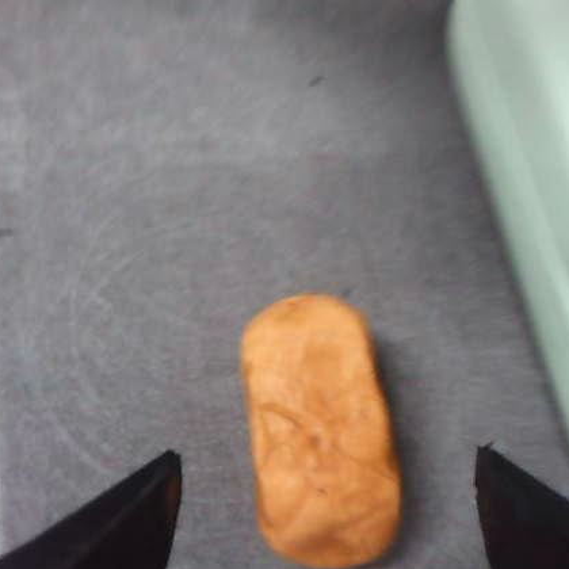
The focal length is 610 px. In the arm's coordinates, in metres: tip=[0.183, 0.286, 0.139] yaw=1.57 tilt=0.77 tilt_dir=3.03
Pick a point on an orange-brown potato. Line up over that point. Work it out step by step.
Orange-brown potato: at (327, 477)
Spot straight below the gripper: (304, 507)
Offset right in the picture ~ 0.007 m
Offset up in the picture ~ 0.008 m
Picture right, in the arm's axes = (cos(yaw), sin(yaw)) = (cos(1.57), sin(1.57)) = (0.001, 1.000)
Picture up, in the arm's axes = (-sin(yaw), cos(yaw)) = (-1.000, 0.001)
Move = offset right * picture right + offset up * picture up = 0.007 * (0.001, 1.000) + 0.008 * (-1.000, 0.001) = (-0.008, 0.007) m
New position = tip + move = (0.183, 0.286) + (-0.008, 0.007) = (0.175, 0.293) m
Length of the move = sqrt((-0.008)**2 + 0.007**2) = 0.011 m
Lined up before the move (within 0.02 m)? 0.011 < 0.02, so yes
